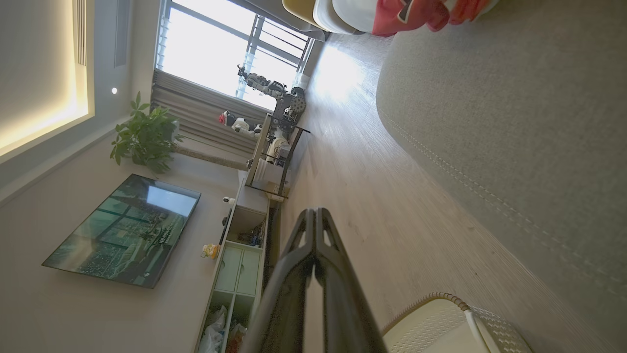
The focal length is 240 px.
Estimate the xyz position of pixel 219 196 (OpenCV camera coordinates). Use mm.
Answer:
(-1104, 244, 2880)

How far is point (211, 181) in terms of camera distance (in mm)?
3037

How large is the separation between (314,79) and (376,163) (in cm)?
251.5

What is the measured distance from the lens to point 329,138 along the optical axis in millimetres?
1776

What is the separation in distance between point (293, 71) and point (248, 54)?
0.718m

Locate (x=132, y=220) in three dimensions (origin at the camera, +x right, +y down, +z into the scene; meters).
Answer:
(-1.638, 0.405, 2.192)

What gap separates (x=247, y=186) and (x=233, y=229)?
480 millimetres

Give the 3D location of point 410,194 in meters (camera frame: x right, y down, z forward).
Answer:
(0.308, 0.057, 0.767)

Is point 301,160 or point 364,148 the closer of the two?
point 364,148

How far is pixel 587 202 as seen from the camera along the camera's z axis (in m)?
0.131

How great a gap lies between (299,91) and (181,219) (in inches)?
88.33

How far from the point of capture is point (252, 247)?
2.046 metres

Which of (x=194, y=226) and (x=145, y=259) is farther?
(x=194, y=226)

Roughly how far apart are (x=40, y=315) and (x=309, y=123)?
2565 millimetres

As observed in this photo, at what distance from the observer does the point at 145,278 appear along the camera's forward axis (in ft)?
6.058

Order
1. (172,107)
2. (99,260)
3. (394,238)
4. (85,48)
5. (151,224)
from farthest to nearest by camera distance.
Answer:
(172,107) → (85,48) → (151,224) → (99,260) → (394,238)

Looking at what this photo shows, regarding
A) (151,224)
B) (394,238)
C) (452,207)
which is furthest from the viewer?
(151,224)

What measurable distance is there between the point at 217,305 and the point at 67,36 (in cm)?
331.2

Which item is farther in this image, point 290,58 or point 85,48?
point 290,58

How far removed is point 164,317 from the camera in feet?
5.681

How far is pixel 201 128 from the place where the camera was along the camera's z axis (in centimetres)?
379.2

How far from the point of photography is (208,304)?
1584 millimetres

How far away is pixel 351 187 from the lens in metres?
1.183
